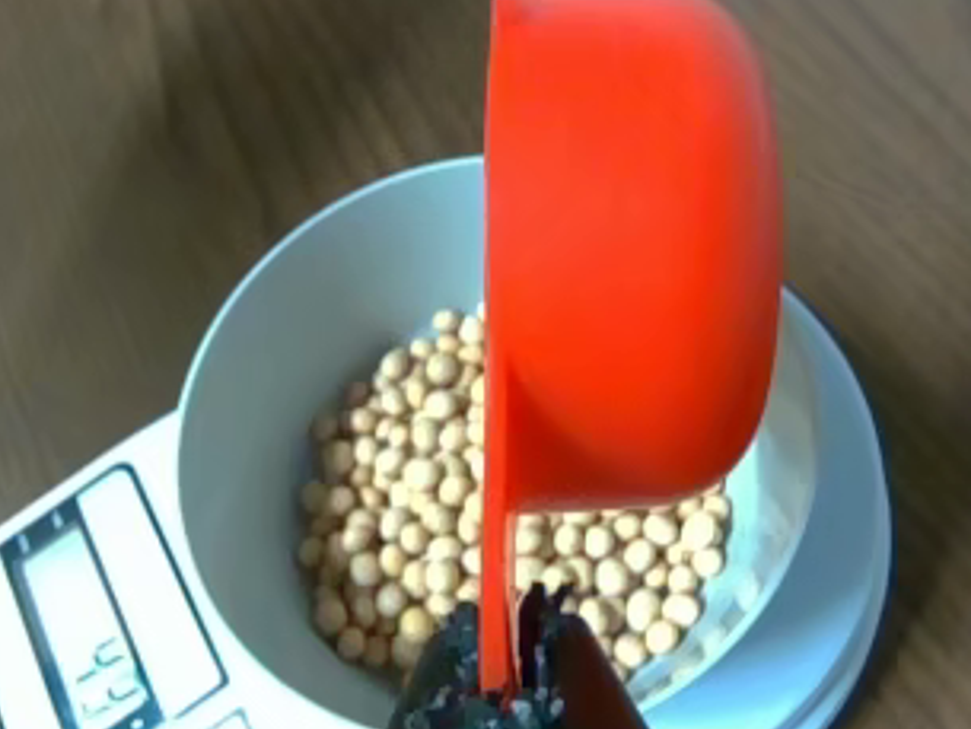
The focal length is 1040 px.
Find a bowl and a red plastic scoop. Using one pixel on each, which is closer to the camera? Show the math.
Bowl: pixel (345, 291), depth: about 22.9 cm
Red plastic scoop: pixel (628, 141), depth: about 9.8 cm
Depths: 9.8 < 22.9
Closer: red plastic scoop
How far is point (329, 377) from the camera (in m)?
0.234
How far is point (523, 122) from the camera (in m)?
0.098
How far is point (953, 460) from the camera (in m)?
0.259
